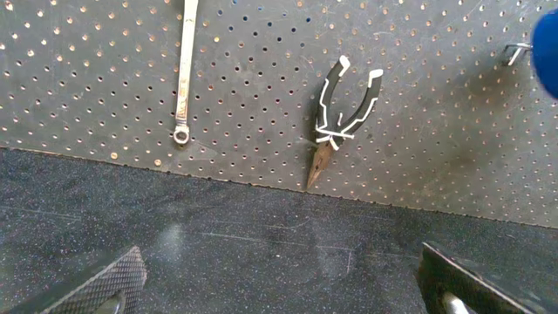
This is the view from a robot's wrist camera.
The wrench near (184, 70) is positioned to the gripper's left.
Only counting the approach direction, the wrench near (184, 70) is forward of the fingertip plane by 23.9cm.
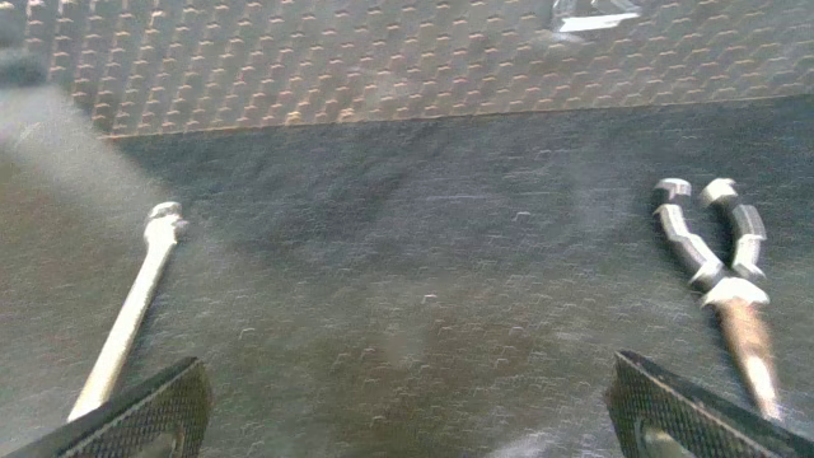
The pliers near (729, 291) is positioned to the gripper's right.
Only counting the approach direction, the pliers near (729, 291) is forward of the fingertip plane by 17.0cm.
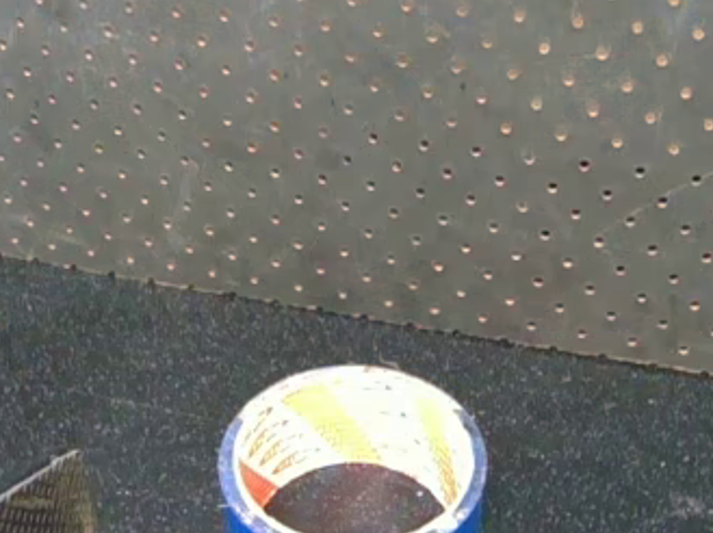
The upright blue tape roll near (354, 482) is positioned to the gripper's left.
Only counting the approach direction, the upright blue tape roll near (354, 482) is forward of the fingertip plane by 13.9cm.
